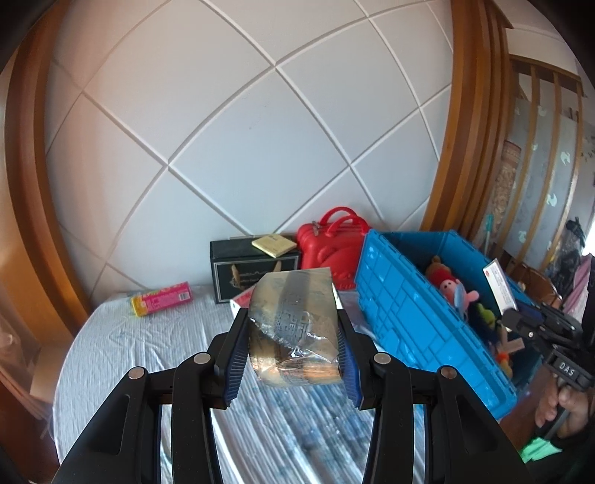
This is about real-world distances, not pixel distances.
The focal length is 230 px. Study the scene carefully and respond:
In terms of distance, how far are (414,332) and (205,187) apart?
694 mm

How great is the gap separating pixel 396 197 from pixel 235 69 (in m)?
0.80

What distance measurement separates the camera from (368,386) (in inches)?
2.64

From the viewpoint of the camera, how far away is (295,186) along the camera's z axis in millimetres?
744

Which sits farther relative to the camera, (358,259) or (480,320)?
(358,259)

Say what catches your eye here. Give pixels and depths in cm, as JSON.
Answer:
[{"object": "blue crate", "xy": [413, 320], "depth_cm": 44.9}, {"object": "pale striped cloth", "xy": [149, 350], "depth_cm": 53.4}, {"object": "black gift box", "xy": [253, 268], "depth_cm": 69.9}, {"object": "red toy suitcase", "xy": [335, 242], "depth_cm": 71.9}]

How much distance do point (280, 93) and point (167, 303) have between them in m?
0.75

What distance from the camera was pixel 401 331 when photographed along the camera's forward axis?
1.605 ft

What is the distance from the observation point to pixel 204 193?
2.145ft

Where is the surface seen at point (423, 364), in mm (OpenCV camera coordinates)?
(285, 242, 405)

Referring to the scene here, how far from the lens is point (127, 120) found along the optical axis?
0.44 m

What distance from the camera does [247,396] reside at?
484 mm

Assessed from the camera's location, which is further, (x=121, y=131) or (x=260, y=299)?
(x=121, y=131)

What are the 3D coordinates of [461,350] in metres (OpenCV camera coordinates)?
(0.307, 0.176, 0.309)

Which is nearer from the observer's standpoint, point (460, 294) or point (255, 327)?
point (255, 327)

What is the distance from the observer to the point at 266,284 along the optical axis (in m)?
0.13

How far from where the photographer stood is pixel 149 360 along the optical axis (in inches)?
20.00

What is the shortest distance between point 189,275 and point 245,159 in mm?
462
